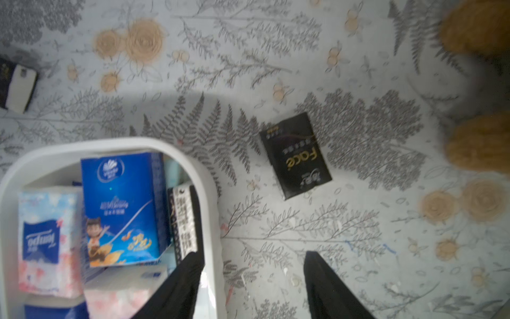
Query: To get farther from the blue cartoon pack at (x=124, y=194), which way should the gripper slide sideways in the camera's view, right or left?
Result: right
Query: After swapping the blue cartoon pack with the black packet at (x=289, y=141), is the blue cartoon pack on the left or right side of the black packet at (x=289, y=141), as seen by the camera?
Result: right
